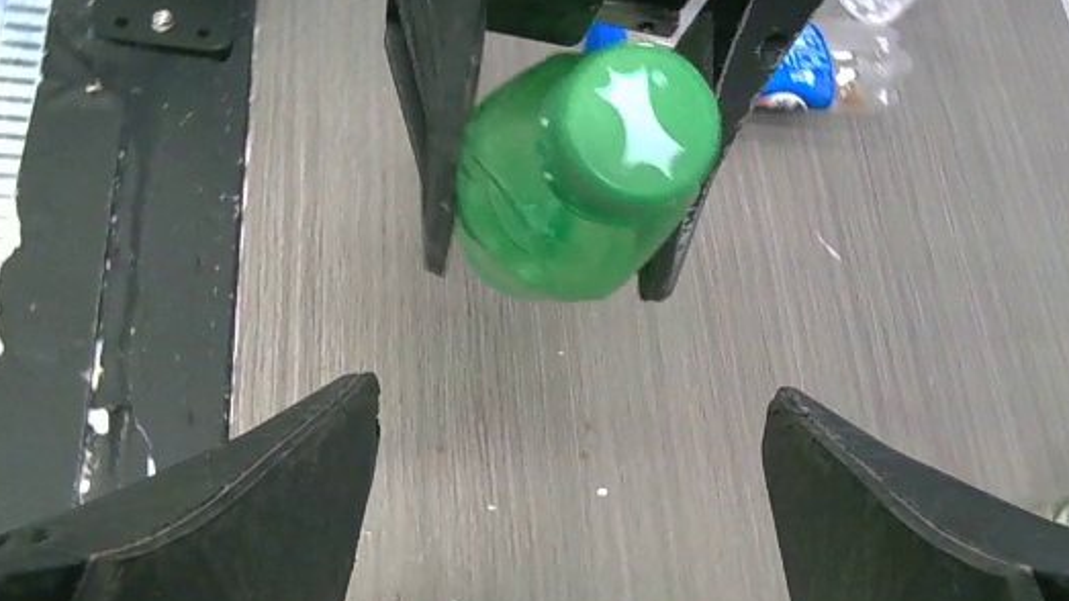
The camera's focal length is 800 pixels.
Should someone behind the camera, looking the same way, grab the blue label @ (808,72) with their left or right hand to avoid reaching across their body?

Right.

If the bottle @ (589,154) started tipping sideways toward the blue label @ (808,72), which side of the bottle @ (589,154), right or left as the camera sees it, would need a brace?

Right.

